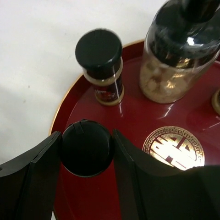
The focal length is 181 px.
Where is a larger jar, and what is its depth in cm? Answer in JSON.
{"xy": [183, 48], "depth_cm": 13.6}
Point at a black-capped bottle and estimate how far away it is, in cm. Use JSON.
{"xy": [101, 67], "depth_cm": 15.1}
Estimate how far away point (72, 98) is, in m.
0.244
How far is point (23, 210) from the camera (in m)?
0.068
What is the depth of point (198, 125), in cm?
22.0
